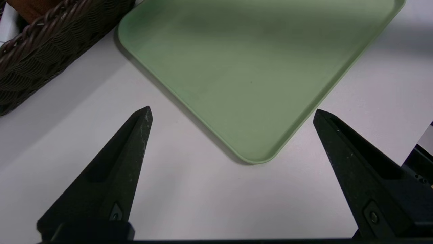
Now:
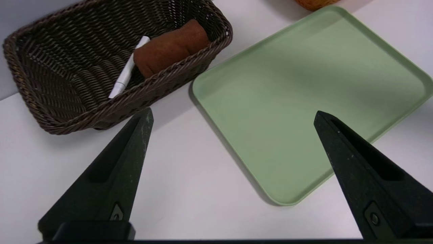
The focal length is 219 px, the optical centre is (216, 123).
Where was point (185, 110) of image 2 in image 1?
[117, 67]
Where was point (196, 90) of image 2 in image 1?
[123, 39]
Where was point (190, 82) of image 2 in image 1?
[115, 28]
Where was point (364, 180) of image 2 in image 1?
on the gripper
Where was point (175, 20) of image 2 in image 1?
out of view
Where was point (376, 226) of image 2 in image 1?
on the gripper
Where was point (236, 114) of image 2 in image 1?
[184, 64]
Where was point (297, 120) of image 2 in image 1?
[260, 60]
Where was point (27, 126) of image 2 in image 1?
out of view
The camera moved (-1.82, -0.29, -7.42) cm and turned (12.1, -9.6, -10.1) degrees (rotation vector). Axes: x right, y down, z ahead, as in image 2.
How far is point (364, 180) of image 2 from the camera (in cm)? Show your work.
Same point in image 1: it moves with the camera, so can't triangulate
Depth ~ 8.1 cm
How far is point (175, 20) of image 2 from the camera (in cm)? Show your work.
Same point in image 1: out of view, so can't triangulate
Depth ~ 43.3 cm
